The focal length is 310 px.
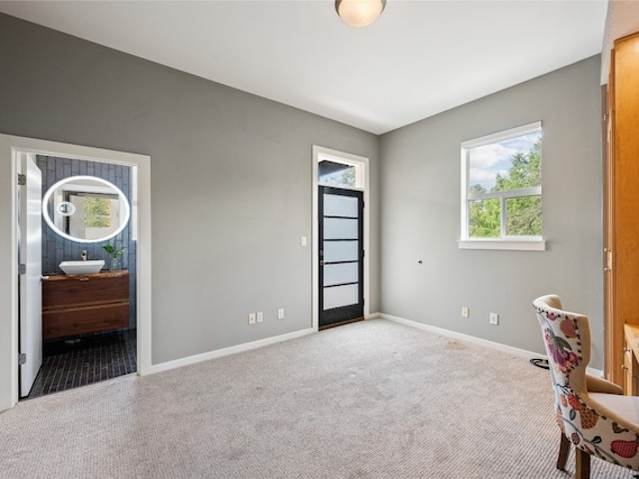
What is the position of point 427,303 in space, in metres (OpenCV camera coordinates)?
(1.43, 0.84, 4.07)

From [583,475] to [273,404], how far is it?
71.8 inches

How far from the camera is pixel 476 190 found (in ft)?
11.9

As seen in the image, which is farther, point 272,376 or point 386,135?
point 386,135

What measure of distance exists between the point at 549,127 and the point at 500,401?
8.37 feet

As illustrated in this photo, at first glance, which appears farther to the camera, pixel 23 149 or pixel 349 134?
pixel 349 134

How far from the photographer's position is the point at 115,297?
394 centimetres

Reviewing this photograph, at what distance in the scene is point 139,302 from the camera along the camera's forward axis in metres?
2.88

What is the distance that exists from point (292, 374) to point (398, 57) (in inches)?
118

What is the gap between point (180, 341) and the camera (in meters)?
3.11

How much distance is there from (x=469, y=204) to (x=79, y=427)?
13.3 feet

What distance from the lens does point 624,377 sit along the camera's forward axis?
1886mm

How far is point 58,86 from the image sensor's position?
2.58m

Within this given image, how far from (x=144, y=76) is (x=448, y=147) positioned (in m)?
3.34

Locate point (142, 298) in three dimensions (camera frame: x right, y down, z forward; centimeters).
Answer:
(-159, 53, 289)

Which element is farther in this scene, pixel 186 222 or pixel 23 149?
pixel 186 222

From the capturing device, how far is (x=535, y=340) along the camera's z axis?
305 cm

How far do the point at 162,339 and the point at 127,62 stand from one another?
253cm

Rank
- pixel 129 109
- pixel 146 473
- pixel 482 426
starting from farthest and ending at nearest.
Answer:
1. pixel 129 109
2. pixel 482 426
3. pixel 146 473

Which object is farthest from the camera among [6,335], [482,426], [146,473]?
[6,335]

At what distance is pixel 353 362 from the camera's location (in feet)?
10.1

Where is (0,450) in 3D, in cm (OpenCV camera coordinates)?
(-184, 122, 190)

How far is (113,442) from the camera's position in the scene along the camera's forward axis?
1948mm
